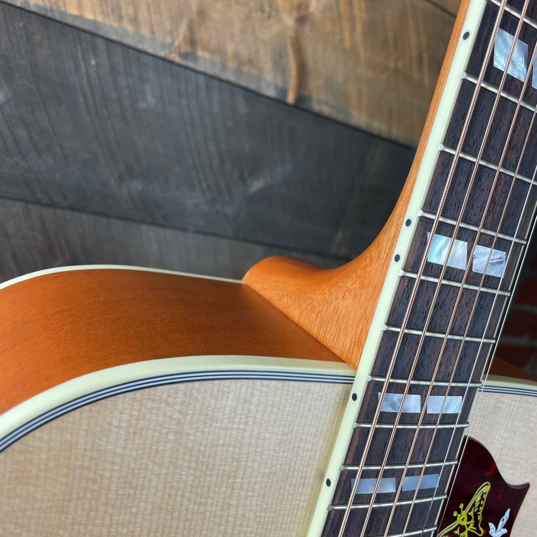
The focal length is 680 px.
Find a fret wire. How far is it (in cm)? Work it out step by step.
Pixel: (388, 504)
Edges: (328, 509), (446, 497)
Apparent size = sqrt((446 - 328)^2 + (509 - 497)^2) = 119 px
Physical size: about 5.3 cm
Depth = focal length * physical size / apparent size = 680 * 5.3 / 119 = 30.3 cm
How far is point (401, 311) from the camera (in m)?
0.284
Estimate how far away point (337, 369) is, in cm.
28.9
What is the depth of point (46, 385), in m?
0.250
